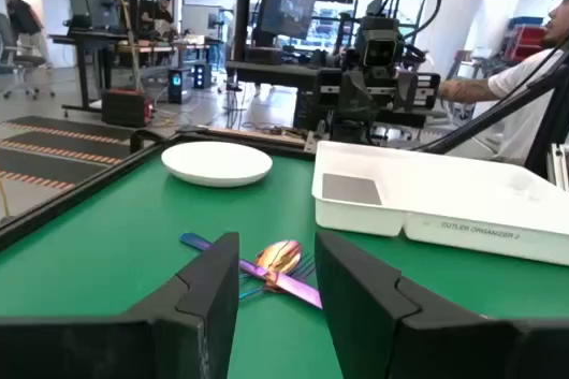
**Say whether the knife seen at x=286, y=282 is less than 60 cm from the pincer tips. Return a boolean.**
true

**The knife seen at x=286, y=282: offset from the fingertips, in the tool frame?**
right: 2.6 cm, down: 15.4 cm, forward: 20.4 cm

